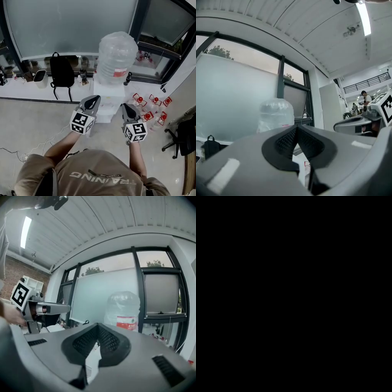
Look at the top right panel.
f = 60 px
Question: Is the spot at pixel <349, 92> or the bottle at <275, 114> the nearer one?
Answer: the bottle at <275, 114>

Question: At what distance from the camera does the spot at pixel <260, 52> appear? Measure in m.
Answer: approx. 1.06m

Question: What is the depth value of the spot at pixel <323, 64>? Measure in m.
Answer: approx. 2.01m

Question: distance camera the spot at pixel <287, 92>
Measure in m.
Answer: approx. 1.29m

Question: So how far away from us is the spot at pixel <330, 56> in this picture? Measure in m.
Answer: approx. 1.60m

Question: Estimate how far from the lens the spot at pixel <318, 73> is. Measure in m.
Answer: approx. 1.84m

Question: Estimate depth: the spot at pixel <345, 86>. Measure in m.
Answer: approx. 6.27m

